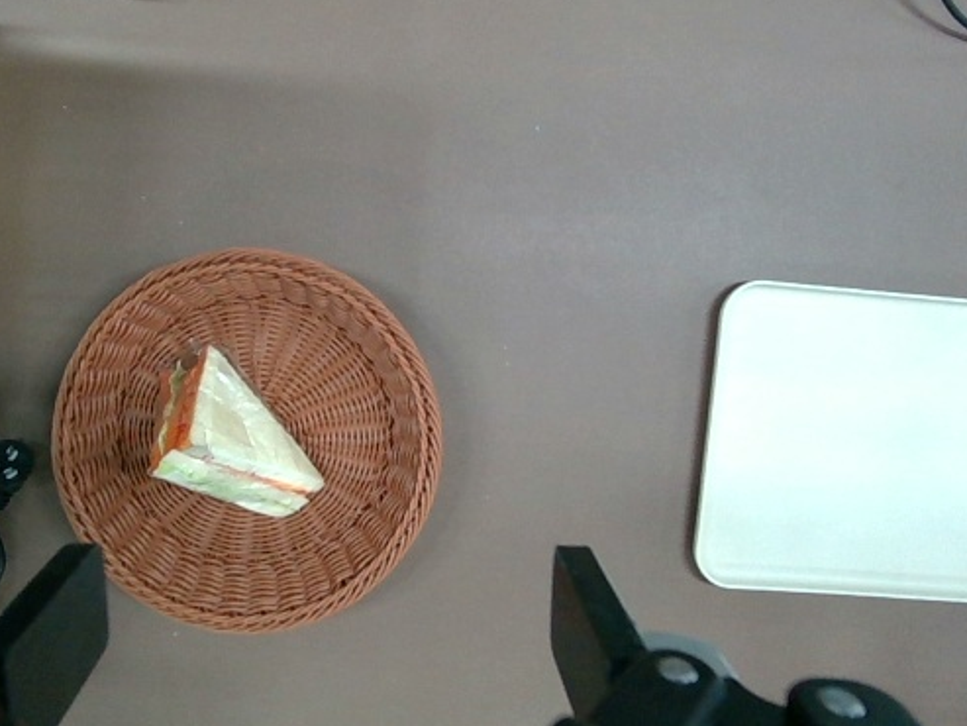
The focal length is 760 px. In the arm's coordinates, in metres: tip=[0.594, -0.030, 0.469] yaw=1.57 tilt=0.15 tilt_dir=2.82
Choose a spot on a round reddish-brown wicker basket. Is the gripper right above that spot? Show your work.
Round reddish-brown wicker basket: at (340, 371)
Going straight down, the gripper lands at: (347, 366)
Error right in the image ≈ -0.006 m
Error up in the image ≈ -0.004 m
Image right, in the arm's axes = (cos(yaw), sin(yaw)) = (cos(1.57), sin(1.57)) = (0.001, 1.000)
Image up, in the arm's axes = (-sin(yaw), cos(yaw)) = (-1.000, 0.001)
Move = error right * image right + error up * image up = -0.006 * (0.001, 1.000) + (-0.004) * (-1.000, 0.001) = (0.004, -0.006) m
Goal = tip + move = (0.594, -0.030) + (0.004, -0.006) = (0.598, -0.036) m
Length of the move = sqrt(0.004^2 + (-0.006)^2) = 0.007 m
Lined up (within 0.02 m)? 0.007 < 0.02, so yes
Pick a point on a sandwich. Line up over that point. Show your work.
Sandwich: at (222, 444)
Going straight down, the gripper lands at: (347, 366)
Error right in the image ≈ -0.084 m
Error up in the image ≈ -0.042 m
Image right, in the arm's axes = (cos(yaw), sin(yaw)) = (cos(1.57), sin(1.57)) = (0.001, 1.000)
Image up, in the arm's axes = (-sin(yaw), cos(yaw)) = (-1.000, 0.001)
Move = error right * image right + error up * image up = -0.084 * (0.001, 1.000) + (-0.042) * (-1.000, 0.001) = (0.042, -0.084) m
Goal = tip + move = (0.594, -0.030) + (0.042, -0.084) = (0.636, -0.114) m
Length of the move = sqrt(0.042^2 + (-0.084)^2) = 0.094 m
Lined up to begin with (within 0.02 m)? 0.094 >= 0.02, so no
